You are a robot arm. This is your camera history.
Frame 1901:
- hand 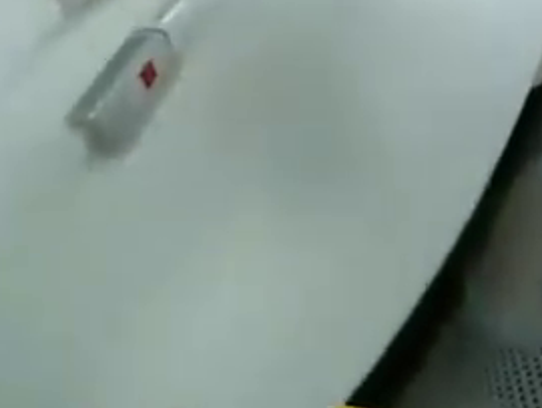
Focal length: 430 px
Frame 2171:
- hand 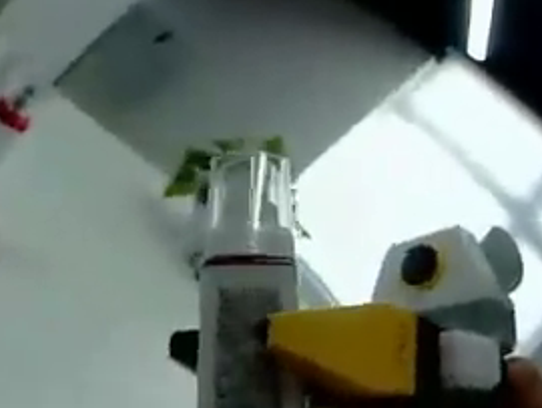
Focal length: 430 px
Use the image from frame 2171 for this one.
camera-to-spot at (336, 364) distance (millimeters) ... 98
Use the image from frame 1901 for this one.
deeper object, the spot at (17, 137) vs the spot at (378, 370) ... spot at (17, 137)
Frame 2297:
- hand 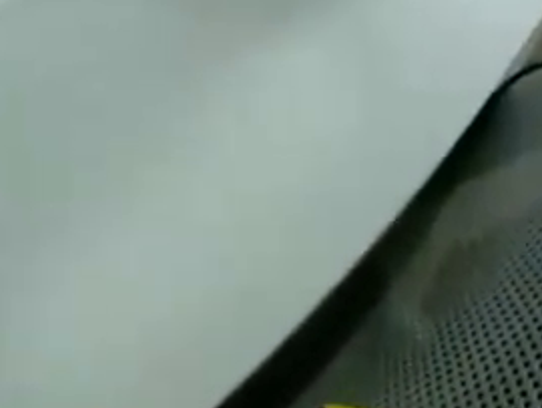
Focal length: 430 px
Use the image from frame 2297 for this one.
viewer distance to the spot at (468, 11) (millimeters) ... 250
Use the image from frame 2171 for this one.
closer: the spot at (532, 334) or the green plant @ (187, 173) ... green plant @ (187, 173)
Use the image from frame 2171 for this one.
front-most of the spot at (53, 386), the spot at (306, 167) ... spot at (53, 386)
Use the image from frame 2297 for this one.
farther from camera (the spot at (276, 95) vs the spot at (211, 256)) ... spot at (276, 95)
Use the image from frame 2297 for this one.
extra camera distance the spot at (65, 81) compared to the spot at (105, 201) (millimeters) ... 33
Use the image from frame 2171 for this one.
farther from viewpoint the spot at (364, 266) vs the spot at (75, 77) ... spot at (75, 77)
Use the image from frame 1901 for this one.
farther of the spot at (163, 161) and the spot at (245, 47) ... spot at (245, 47)
